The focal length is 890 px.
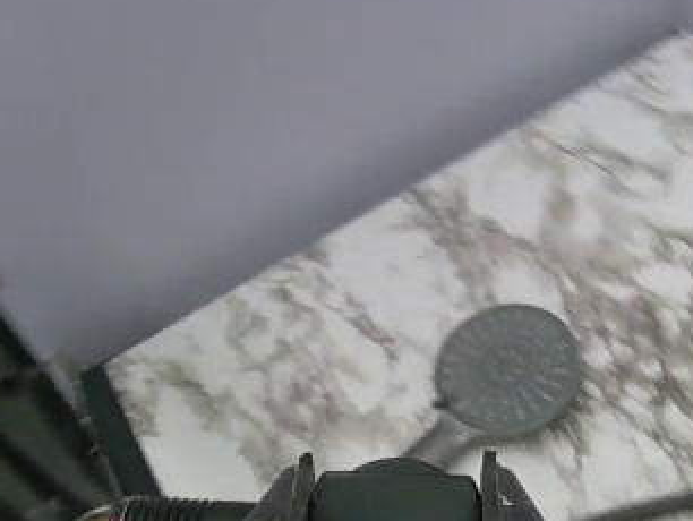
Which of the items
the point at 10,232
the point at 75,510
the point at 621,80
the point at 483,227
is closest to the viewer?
the point at 75,510

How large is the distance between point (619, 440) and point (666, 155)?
32.7 centimetres

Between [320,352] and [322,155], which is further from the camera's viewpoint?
[322,155]

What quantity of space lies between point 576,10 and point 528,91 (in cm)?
9.4

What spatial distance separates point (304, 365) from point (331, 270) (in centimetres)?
11.4

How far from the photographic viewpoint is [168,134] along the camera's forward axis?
2.658 ft

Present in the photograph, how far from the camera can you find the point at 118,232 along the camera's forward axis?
0.839m

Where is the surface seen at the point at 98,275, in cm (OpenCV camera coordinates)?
(-22.7, 1.6, 85.5)

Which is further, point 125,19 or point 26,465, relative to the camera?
point 125,19

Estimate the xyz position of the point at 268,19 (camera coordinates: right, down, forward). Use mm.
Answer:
(-64, -202, 794)

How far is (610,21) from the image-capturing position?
3.167 feet

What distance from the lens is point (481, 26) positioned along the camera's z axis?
895 mm

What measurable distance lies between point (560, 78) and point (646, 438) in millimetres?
469

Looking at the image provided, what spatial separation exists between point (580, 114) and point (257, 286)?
0.376 metres

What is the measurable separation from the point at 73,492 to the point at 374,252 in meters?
0.546

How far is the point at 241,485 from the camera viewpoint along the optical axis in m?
0.724

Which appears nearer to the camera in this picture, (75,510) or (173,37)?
(75,510)

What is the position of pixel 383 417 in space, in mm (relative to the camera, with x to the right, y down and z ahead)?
(31, 131, 730)

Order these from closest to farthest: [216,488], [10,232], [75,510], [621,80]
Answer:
[75,510], [216,488], [10,232], [621,80]

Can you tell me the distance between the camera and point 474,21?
0.888m

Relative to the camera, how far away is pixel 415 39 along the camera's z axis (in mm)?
870

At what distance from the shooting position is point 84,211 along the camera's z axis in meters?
0.815

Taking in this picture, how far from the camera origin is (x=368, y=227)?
2.938ft
